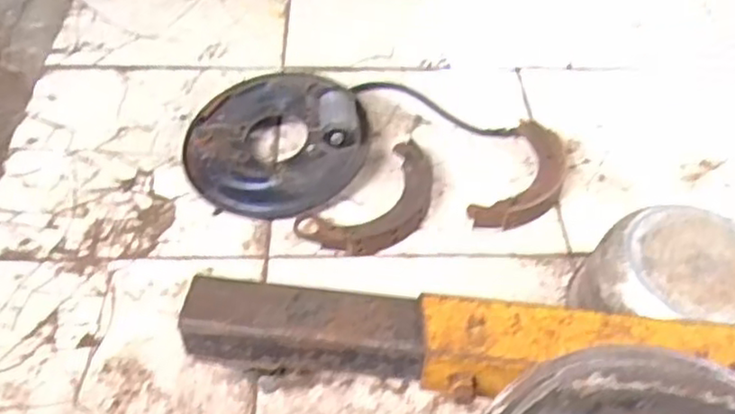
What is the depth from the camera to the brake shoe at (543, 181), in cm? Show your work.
Edges: (538, 123), (474, 227)
Actual size across the line of sight ≈ 17.6 cm
Size in the image = √((538 - 474)² + (227 - 123)²) = 122 px
Focal length ≈ 690 px
Distance = focal length × actual size / size in the image = 690 × 17.6 / 122 = 99.5 cm
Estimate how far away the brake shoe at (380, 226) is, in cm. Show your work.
Edges: (302, 238), (423, 150)
Actual size across the line of sight ≈ 20.7 cm
Size in the image = √((423 - 302)² + (238 - 150)²) = 150 px
Distance = focal length × actual size / size in the image = 690 × 20.7 / 150 = 95.2 cm
